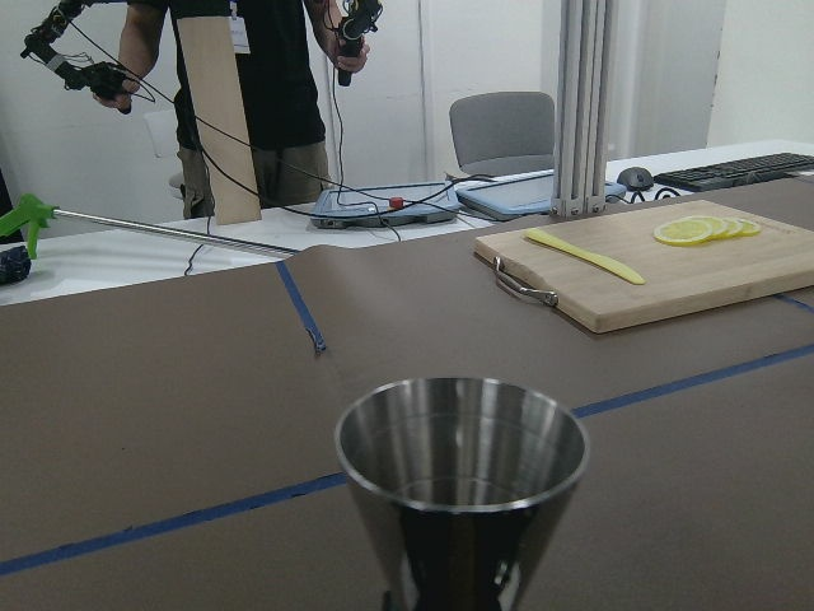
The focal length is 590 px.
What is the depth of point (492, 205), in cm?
114.8
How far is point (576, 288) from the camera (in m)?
0.527
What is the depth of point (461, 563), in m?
0.172
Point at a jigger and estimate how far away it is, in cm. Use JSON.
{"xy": [464, 467], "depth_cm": 22.1}
